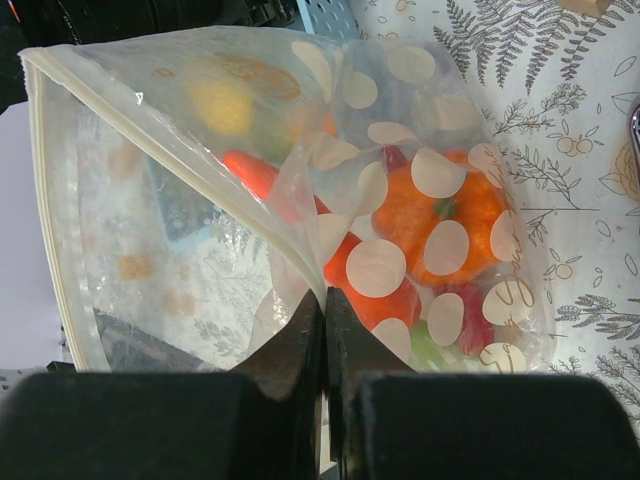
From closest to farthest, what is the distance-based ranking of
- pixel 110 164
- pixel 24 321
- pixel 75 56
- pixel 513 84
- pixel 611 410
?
pixel 611 410
pixel 75 56
pixel 110 164
pixel 513 84
pixel 24 321

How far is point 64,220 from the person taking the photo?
0.508 feet

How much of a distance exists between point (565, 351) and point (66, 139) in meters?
0.286

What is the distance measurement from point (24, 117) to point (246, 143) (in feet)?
2.399

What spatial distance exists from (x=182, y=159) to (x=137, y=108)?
0.064 ft

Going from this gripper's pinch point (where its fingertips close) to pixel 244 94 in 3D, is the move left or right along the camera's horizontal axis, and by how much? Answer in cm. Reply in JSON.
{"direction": "left", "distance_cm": 2.8}

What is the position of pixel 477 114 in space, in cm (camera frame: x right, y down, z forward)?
(10.1, -8.1, 27.6)

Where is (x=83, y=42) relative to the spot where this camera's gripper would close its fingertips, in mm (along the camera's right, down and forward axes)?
(-125, -122, 76)

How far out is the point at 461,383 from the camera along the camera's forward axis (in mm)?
34

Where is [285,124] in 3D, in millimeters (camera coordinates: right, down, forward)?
(-12, -41, 156)

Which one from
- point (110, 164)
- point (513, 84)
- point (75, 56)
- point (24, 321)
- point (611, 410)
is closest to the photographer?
point (611, 410)

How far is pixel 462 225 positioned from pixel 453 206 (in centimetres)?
1.1

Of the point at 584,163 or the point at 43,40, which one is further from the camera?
the point at 584,163

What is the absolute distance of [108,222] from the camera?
16.2cm

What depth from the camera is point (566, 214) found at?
0.260 m

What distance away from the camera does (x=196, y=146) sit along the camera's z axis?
4.72 inches

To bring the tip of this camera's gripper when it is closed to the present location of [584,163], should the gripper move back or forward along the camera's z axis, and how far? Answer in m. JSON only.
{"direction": "forward", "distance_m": 0.103}

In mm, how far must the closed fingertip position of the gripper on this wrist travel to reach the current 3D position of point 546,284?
186

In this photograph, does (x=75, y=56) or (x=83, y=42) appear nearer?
(x=75, y=56)

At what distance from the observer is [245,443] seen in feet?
0.113

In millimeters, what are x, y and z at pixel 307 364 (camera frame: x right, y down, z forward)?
(-2, 24, 85)

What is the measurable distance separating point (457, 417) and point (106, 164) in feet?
0.508

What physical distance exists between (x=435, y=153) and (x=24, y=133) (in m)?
0.722

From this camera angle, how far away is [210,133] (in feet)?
0.419

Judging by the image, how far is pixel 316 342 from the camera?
0.102m

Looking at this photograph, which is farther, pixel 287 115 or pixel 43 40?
pixel 43 40

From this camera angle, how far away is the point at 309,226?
0.441 ft
